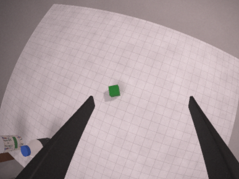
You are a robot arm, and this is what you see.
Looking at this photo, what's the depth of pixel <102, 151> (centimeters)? About 40.2 cm.
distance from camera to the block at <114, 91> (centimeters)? About 40.8 cm.
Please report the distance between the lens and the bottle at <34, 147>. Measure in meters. About 0.319 m.
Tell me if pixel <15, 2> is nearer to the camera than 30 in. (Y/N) N.
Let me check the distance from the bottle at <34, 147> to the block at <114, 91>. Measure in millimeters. About 291 mm.
